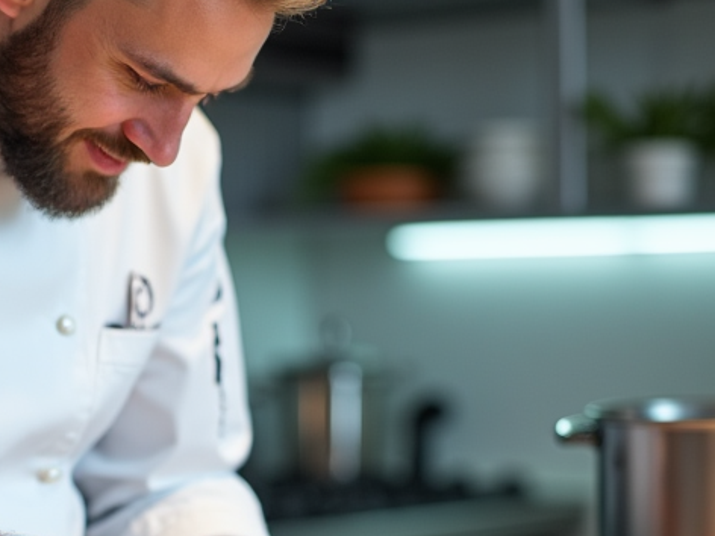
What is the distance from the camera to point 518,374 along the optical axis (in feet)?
11.9

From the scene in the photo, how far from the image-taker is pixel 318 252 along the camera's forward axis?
3.91m

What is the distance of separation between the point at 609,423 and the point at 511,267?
1849mm

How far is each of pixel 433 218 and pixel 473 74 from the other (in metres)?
0.49

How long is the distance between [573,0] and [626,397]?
0.80m

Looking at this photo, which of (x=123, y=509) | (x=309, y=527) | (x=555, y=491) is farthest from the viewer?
(x=555, y=491)

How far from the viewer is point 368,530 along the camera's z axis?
9.67 ft

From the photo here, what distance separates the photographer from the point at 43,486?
1627mm

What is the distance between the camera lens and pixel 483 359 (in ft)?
12.0

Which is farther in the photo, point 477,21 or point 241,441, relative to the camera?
point 477,21

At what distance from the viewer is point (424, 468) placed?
361cm

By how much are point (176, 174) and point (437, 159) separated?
5.81ft

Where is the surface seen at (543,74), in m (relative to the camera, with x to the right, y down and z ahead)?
(0.37, -0.38, 3.52)

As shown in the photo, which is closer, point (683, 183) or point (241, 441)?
point (241, 441)

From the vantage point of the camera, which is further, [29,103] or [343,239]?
[343,239]

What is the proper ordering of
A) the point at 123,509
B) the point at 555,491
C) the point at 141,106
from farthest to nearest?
the point at 555,491 → the point at 123,509 → the point at 141,106

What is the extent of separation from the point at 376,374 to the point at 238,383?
69.4 inches

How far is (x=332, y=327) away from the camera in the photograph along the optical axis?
3.86 m

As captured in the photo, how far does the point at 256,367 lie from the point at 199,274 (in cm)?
203

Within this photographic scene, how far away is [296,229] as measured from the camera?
11.5 feet

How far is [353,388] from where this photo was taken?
141 inches

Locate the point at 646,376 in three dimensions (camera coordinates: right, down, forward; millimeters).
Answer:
(568, 215, 3464)

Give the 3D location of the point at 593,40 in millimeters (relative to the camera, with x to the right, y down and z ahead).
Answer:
(469, -455, 3550)
